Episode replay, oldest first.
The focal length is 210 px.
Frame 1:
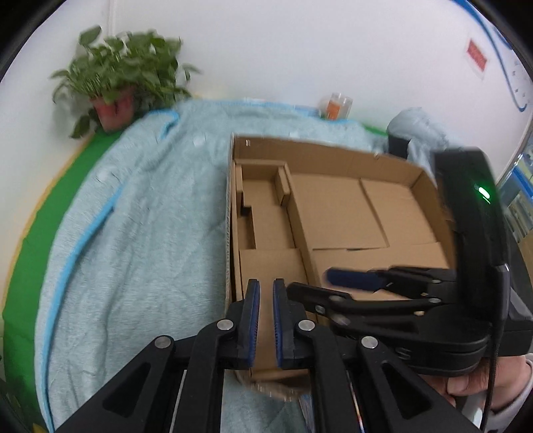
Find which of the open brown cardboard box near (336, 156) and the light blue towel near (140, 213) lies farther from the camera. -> The open brown cardboard box.
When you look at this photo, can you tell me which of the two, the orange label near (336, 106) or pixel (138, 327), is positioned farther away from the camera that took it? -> The orange label near (336, 106).
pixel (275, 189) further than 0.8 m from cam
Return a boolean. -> False
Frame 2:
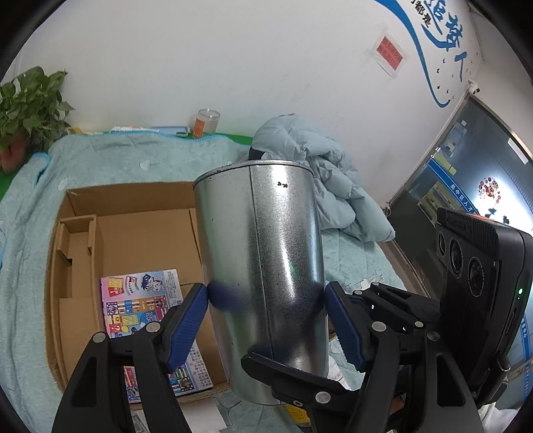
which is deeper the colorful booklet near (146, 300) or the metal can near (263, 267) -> The colorful booklet.
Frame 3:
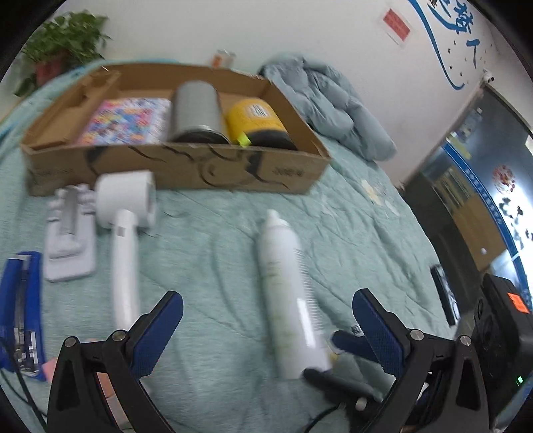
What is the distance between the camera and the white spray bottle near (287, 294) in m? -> 0.194 m.
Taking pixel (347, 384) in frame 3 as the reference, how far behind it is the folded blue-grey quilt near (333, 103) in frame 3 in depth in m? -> 0.398 m.
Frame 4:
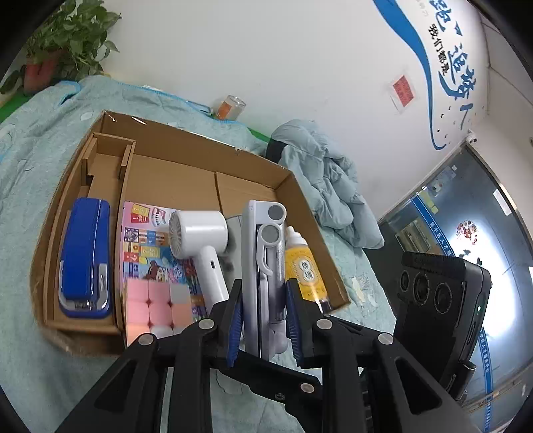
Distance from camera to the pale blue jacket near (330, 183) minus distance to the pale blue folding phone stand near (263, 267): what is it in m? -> 0.477 m.
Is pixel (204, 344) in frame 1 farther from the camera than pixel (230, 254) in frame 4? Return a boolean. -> False
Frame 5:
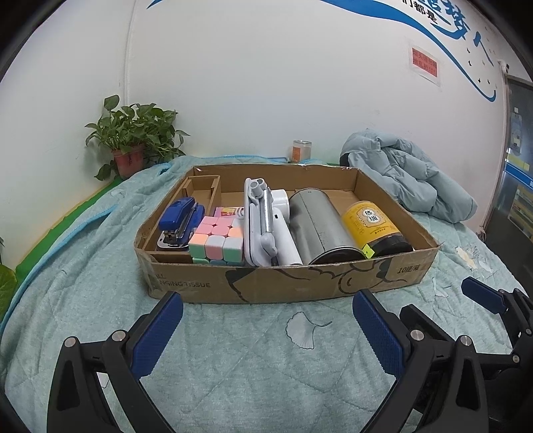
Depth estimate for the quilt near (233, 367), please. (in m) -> 0.177 m.
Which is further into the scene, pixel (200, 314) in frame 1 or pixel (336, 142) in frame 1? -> Pixel (336, 142) in frame 1.
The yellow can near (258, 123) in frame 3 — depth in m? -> 0.243 m.
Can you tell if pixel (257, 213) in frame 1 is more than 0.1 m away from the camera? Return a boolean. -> True
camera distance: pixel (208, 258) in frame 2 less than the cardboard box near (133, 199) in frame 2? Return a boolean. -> True
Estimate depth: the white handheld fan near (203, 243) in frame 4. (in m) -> 0.223 m.
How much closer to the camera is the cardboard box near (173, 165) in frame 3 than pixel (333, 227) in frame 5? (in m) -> 0.046 m.
